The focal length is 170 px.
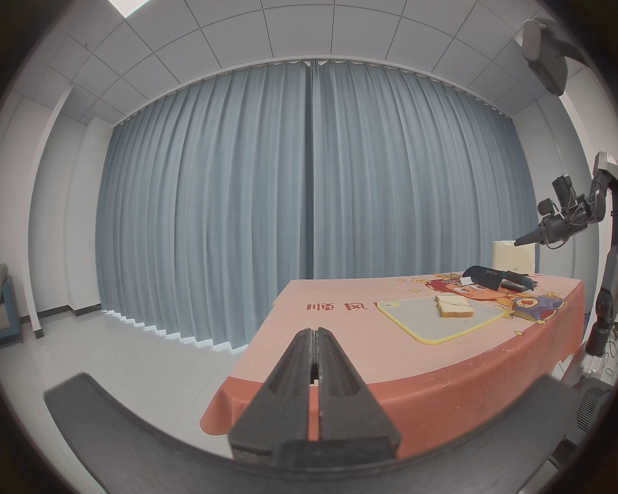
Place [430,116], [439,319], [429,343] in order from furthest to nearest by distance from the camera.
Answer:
1. [430,116]
2. [439,319]
3. [429,343]

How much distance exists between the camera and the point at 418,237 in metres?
1.161

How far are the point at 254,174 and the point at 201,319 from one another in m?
1.330

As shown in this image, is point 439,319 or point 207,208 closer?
point 439,319

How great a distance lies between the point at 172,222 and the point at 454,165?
260.7 centimetres

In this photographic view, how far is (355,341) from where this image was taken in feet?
0.773

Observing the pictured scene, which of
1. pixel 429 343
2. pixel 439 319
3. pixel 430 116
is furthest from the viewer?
pixel 430 116

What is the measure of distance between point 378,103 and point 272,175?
118.4cm

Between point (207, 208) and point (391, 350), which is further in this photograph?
point (207, 208)

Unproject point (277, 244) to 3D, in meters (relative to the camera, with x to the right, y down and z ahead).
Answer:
(-0.222, -0.019, 1.195)

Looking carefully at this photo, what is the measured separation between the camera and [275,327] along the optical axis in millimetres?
290

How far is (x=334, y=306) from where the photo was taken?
0.391 m

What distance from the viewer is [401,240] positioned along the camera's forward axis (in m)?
1.176

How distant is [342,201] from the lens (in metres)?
1.164

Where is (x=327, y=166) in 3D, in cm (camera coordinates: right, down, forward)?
(14.6, -61.1, 118.6)

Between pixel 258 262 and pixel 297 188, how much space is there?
0.615 meters

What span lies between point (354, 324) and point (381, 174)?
4.035 feet

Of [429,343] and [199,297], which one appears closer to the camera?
[429,343]

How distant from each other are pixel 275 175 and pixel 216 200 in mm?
526

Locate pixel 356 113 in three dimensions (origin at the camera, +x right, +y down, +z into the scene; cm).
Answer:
(41.1, -114.9, 116.8)

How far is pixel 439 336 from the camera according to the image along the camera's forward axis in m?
0.204

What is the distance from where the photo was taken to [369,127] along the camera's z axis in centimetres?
116.6

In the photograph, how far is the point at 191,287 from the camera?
1.247 m
